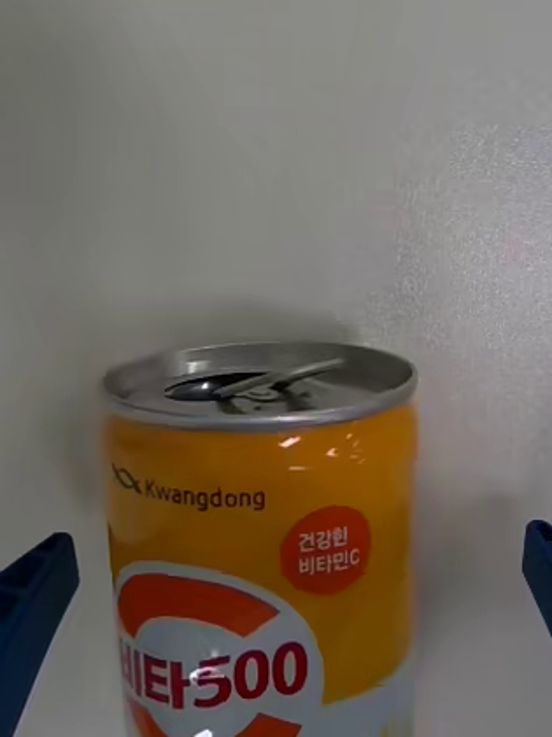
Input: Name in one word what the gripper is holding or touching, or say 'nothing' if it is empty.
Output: Nothing
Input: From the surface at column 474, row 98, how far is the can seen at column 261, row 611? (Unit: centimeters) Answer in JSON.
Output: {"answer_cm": 9.8}
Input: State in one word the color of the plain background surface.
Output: Gray
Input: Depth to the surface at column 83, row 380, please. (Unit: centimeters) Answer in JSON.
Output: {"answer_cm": 14.5}
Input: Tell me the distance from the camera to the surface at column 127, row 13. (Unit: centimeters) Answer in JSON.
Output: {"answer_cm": 12.8}
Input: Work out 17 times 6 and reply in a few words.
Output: It equals 102.
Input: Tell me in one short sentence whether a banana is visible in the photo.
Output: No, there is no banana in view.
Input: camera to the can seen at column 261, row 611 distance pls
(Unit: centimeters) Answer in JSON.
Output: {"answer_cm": 9.9}
